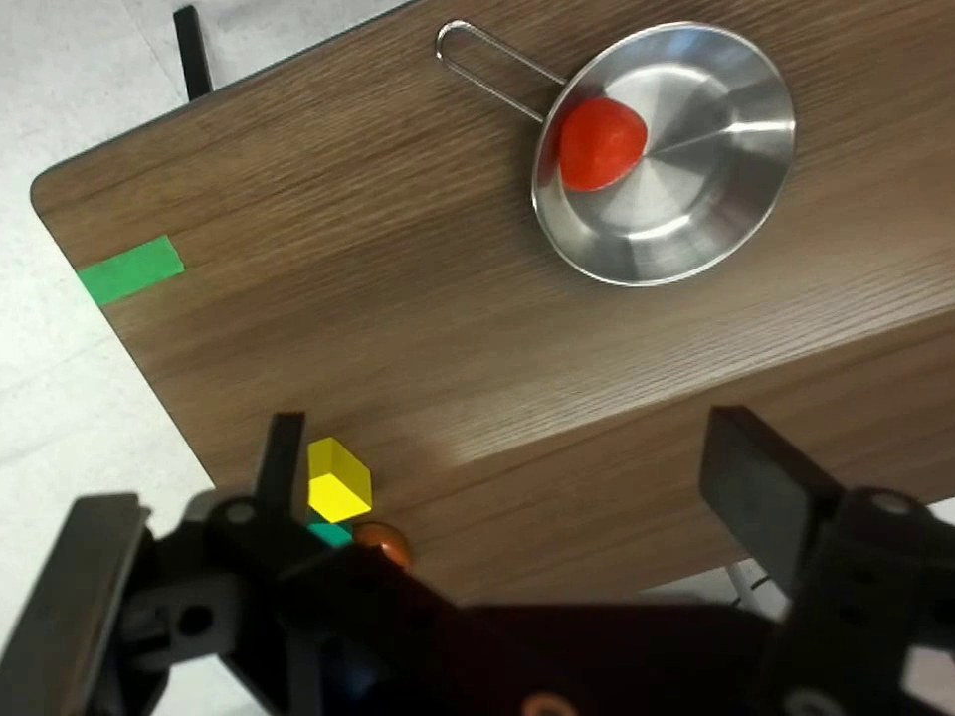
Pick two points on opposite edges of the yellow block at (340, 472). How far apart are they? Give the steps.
True size: about 5.0 cm
Edges: (340, 444), (340, 521)
Size in the image = 521 - 444 = 77 px
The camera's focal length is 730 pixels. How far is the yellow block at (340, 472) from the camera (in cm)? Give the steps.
Depth = focal length * true size / size in the image = 730 * 5.0 / 77 = 47.4 cm
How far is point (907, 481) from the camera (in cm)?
50.6
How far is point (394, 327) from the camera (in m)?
0.44
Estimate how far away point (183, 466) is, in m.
1.26
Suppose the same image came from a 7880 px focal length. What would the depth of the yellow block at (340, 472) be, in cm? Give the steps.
Depth = focal length * true size / size in the image = 7880 * 5.0 / 77 = 511.7 cm
